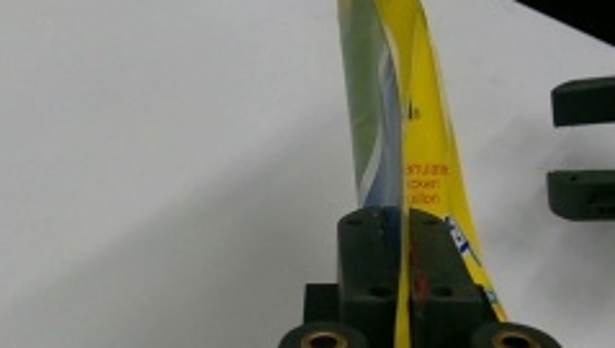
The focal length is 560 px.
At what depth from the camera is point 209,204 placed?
0.258m

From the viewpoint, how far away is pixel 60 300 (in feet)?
0.715

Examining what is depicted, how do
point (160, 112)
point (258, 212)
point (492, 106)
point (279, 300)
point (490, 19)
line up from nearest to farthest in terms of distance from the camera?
point (279, 300), point (258, 212), point (160, 112), point (492, 106), point (490, 19)

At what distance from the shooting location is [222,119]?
0.296 meters

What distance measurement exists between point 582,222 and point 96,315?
233 mm

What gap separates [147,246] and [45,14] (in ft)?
0.582

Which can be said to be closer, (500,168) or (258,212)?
(258,212)

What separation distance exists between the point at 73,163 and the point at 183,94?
70 mm

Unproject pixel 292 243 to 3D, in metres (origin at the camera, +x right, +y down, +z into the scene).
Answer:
(-0.007, 0.031, 0.248)

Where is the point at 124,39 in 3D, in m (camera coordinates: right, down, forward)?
(-0.104, -0.076, 0.330)

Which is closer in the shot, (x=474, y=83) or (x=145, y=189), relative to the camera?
(x=145, y=189)

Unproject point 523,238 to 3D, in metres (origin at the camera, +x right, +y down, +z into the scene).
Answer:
(0.106, 0.032, 0.266)

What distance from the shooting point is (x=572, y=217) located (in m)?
0.226

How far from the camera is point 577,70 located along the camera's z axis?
0.362 metres

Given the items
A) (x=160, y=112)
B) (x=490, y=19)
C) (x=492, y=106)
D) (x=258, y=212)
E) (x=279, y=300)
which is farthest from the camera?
(x=490, y=19)

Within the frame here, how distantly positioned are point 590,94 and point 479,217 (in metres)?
0.078

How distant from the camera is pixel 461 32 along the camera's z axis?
0.378 metres

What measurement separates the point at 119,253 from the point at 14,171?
2.67 inches

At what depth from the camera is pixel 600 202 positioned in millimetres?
217

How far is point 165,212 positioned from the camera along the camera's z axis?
25.2cm

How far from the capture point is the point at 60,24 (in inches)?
13.08

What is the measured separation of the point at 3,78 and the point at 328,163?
17.2cm

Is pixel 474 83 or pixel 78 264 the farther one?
pixel 474 83
